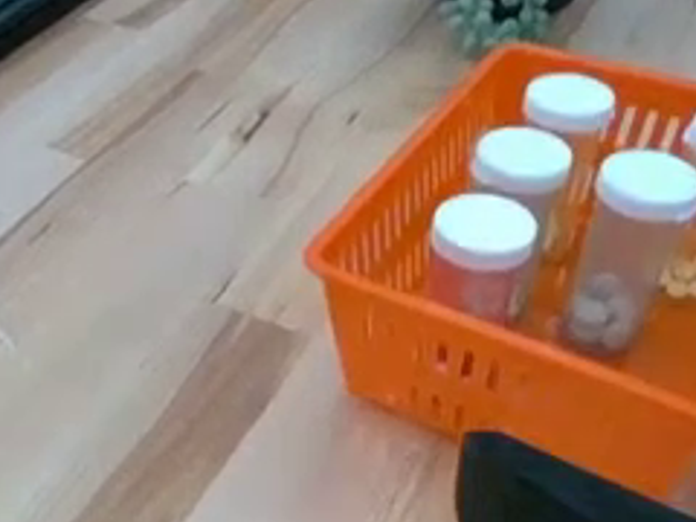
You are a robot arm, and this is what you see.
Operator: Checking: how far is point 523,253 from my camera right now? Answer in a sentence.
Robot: As far as I can tell, point 523,253 is 0.261 meters from the camera.
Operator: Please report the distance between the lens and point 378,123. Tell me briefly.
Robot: The camera is separated from point 378,123 by 0.428 meters.
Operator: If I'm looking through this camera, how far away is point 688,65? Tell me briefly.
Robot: The picture puts point 688,65 at a depth of 0.479 meters.
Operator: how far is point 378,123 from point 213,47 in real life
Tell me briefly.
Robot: The estimated distance from point 378,123 to point 213,47 is 0.106 meters.
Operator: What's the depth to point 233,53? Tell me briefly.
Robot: Along the camera's viewing axis, point 233,53 is 0.476 meters out.
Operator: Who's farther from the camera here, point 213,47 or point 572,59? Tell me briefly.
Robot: For point 213,47 versus point 572,59, the deeper object is point 213,47.
